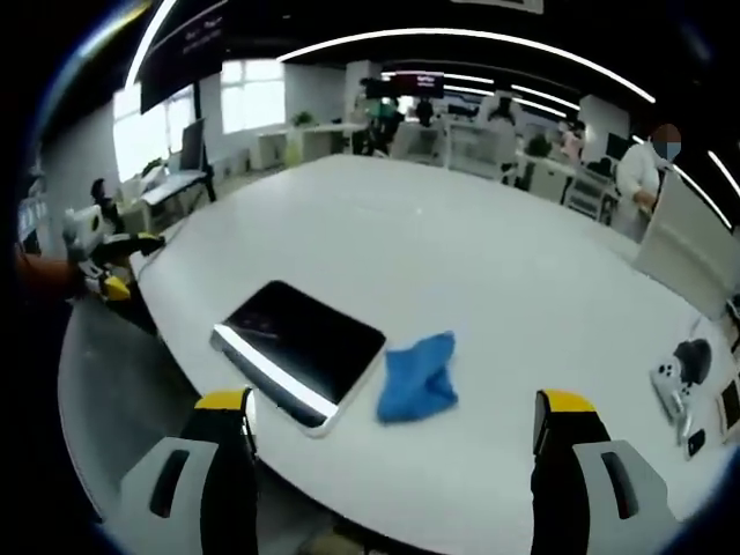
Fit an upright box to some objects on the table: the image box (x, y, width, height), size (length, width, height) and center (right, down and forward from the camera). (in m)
- blue cloth: [377, 332, 81, 91], [0.098, 0.086, 0.030], [0.052, 0.115, 0.253] m

